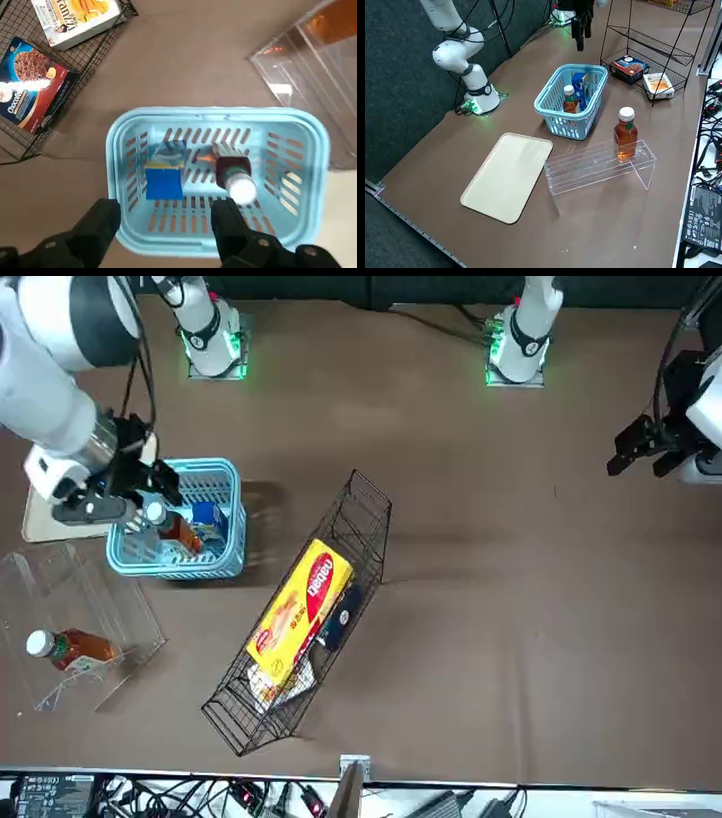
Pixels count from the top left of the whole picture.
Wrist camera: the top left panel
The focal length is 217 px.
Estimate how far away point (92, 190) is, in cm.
52.3
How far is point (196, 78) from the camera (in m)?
0.469
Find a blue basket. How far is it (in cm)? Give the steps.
Position in the image: (216, 114)
Edges: (107, 181), (325, 183)
Size in pixels = sqrt((325 - 107)**2 + (183 - 181)**2) = 218 px
Real size ~ 32.2 cm
Depth = focal length * real size / size in pixels = 217 * 32.2 / 218 = 32.1 cm
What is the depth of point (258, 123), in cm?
47.4
